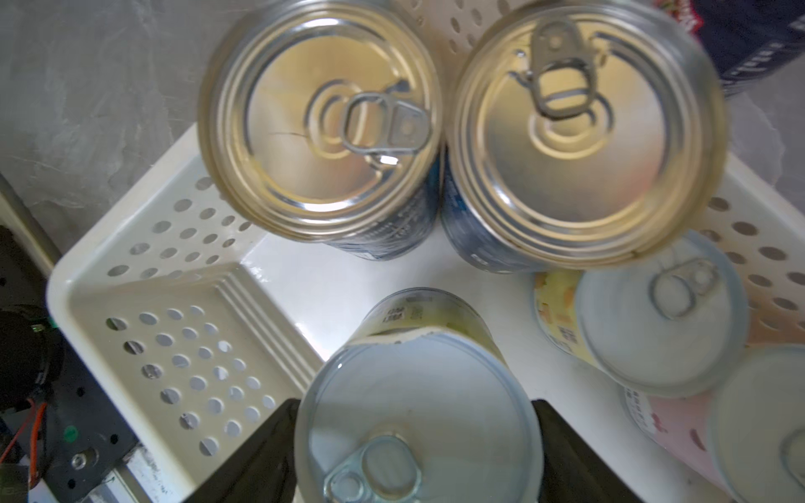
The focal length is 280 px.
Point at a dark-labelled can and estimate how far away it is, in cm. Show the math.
Pixel: (320, 100)
Endpoints: (198, 122), (440, 133)
Span in pixels = sqrt((440 - 198)**2 + (133 - 122)**2) = 242 px
Real span ~ 8.6 cm
Depth = focal length * real span / span in pixels = 280 * 8.6 / 242 = 10.0 cm
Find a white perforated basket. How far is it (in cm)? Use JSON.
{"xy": [224, 297], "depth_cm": 20.6}
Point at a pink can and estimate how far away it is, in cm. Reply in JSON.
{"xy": [733, 430], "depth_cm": 12.7}
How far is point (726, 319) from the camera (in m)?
0.130
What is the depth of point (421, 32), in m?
0.099
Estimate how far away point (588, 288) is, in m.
0.135
